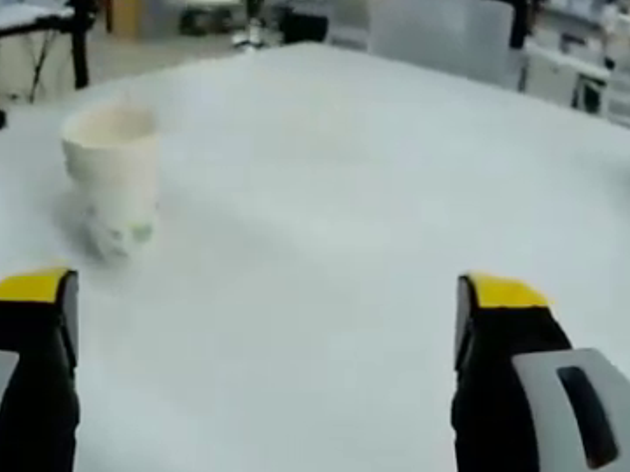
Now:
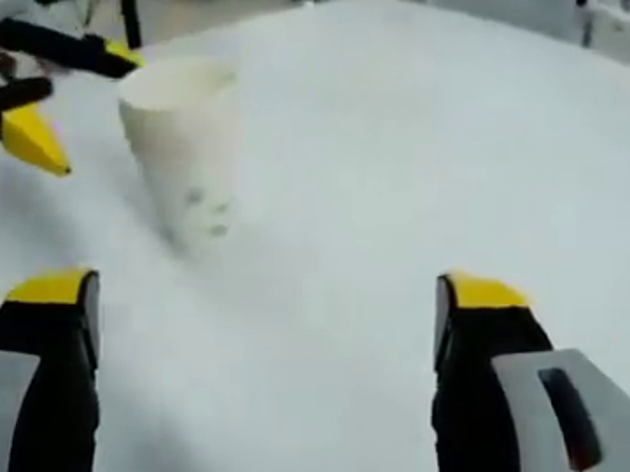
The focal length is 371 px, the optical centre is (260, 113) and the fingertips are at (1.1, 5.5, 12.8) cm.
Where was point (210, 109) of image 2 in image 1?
[146, 150]
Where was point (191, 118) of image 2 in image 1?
[129, 156]
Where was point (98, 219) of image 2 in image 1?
[46, 239]
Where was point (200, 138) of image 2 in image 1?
[136, 176]
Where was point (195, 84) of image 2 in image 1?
[133, 126]
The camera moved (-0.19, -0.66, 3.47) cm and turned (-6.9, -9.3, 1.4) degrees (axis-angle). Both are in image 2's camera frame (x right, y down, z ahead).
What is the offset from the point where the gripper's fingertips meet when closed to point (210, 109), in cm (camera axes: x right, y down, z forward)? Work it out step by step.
In image 1: (146, 150)
Lens distortion: too large to triangulate
Estimated depth ≈ 19.1 cm
Right of the camera = (x − centre x) × depth ÷ focal length = (210 − 260) × 19.1 ÷ 371 = -2.6 cm
Down from the camera = (y − centre y) × depth ÷ focal length = (109 − 113) × 19.1 ÷ 371 = -0.2 cm
Offset = (right, down, depth) − fingertips = (-2.6, -0.2, 19.1) − (1.1, 5.5, 12.8) = (-3.7, -5.7, 6.3) cm
Between the fingers? no
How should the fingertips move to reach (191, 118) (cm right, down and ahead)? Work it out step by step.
In image 1: (129, 156)
Lens distortion: too large to triangulate
Estimated depth ≈ 18.7 cm
Right of the camera = (x − centre x) × depth ÷ focal length = (191 − 260) × 18.7 ÷ 371 = -3.5 cm
Down from the camera = (y − centre y) × depth ÷ focal length = (118 − 113) × 18.7 ÷ 371 = 0.3 cm
Offset = (right, down, depth) − fingertips = (-3.5, 0.3, 18.7) − (1.1, 5.5, 12.8) = (-4.6, -5.2, 5.9) cm
Between the fingers? no
